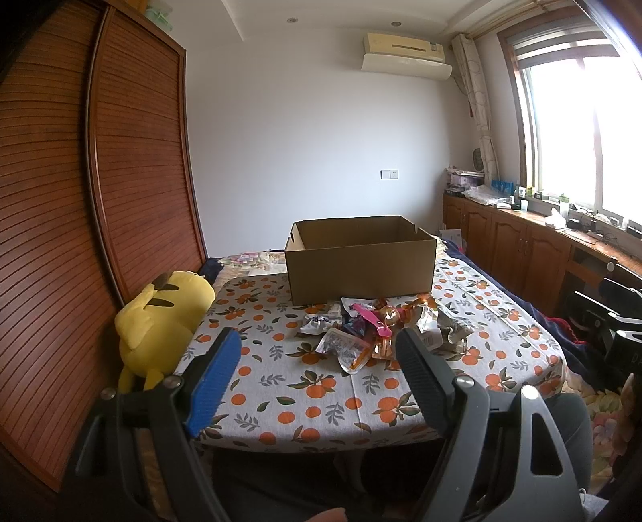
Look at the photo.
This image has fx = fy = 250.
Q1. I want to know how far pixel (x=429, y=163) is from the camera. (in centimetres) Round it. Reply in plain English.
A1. The estimated depth of pixel (x=429, y=163) from the camera is 209 centimetres.

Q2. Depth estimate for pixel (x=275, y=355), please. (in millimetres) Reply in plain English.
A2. Relative to the camera, pixel (x=275, y=355) sits at a depth of 372 millimetres.

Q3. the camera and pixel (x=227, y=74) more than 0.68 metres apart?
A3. Yes

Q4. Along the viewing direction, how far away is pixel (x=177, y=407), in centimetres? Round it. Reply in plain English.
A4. Seen from the camera, pixel (x=177, y=407) lies at a depth of 6 centimetres.

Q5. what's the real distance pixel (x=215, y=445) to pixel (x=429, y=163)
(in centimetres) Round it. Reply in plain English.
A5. Straight-line distance, pixel (x=215, y=445) to pixel (x=429, y=163): 254 centimetres.

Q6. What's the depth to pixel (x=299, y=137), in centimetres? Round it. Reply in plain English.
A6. Pixel (x=299, y=137) is at a depth of 196 centimetres.

